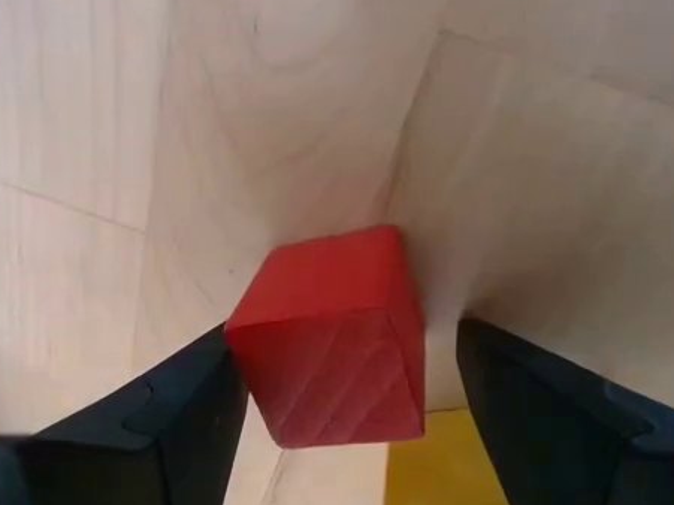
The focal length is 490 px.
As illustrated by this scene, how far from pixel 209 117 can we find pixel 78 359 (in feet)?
0.27

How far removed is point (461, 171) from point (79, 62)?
2.96 inches

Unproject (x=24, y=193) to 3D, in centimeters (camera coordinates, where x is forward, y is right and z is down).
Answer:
(10.7, -7.1, -1.3)

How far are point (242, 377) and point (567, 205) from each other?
66 millimetres

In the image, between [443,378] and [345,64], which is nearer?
[345,64]

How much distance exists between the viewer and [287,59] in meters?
0.09

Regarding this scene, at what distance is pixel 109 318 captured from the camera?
0.392 feet

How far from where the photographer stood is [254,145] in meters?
0.09

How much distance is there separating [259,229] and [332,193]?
0.02 metres

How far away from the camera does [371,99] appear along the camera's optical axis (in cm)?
8.6

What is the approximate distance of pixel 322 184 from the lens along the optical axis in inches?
3.72

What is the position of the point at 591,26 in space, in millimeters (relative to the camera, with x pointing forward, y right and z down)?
(76, 39, -35)

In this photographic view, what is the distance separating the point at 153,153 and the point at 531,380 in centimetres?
8.2

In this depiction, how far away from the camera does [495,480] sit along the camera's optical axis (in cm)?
10.1

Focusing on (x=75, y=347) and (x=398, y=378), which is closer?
(x=398, y=378)

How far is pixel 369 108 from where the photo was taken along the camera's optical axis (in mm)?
87

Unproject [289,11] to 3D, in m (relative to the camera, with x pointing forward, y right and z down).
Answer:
(0.082, -0.008, -0.041)

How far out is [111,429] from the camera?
59mm

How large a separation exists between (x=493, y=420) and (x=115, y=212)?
0.09 metres

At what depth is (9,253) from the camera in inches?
4.53

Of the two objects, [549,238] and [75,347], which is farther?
[75,347]
